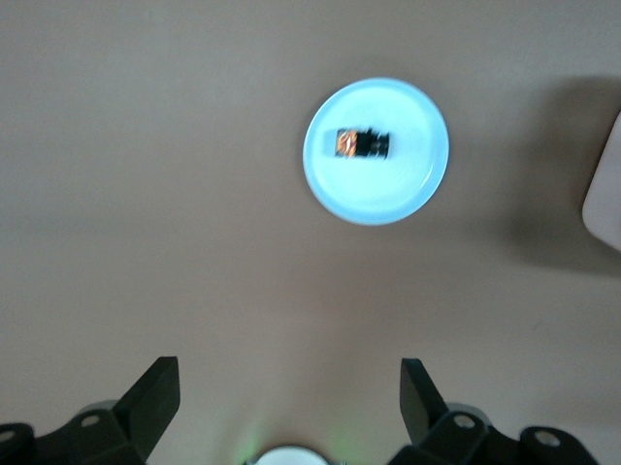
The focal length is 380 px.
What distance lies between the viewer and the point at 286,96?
48.8 cm

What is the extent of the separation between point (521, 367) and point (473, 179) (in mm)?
326

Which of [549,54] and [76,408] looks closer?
[549,54]

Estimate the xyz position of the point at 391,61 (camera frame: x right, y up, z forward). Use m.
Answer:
(0.097, 0.219, 0.467)

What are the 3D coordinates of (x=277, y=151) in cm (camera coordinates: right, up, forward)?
(-5.0, 11.6, 51.2)

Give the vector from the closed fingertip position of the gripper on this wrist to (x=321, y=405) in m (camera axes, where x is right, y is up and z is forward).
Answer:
(0.024, -0.230, 0.484)

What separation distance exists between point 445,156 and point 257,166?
0.25 metres

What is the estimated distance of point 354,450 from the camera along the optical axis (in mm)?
679

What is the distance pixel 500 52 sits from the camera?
457mm

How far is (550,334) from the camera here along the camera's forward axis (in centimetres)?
57.9

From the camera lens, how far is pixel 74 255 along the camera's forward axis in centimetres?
57.9

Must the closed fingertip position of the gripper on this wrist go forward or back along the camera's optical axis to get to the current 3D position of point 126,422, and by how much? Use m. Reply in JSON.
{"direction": "back", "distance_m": 0.052}

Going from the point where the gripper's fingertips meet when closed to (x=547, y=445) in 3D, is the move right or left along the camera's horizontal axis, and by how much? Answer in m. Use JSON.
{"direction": "right", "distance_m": 0.069}

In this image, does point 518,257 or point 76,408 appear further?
point 76,408

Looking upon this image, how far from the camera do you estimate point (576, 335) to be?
57.7 cm

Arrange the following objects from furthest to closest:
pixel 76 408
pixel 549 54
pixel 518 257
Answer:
1. pixel 76 408
2. pixel 518 257
3. pixel 549 54

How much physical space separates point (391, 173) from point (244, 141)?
20.4 centimetres

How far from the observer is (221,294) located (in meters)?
0.59

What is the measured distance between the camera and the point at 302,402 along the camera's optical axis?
0.65 m

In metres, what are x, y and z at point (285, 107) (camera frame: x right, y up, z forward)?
(-0.036, 0.170, 0.492)

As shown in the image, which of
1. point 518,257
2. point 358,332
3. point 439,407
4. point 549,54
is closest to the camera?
point 439,407

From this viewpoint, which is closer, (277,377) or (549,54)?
(549,54)

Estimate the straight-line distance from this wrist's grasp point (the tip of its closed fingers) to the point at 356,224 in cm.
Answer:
39.0

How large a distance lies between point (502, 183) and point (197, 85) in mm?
427

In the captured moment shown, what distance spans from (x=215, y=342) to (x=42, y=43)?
1.590ft

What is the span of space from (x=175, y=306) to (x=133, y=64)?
14.01 inches

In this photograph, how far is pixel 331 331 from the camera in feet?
1.97
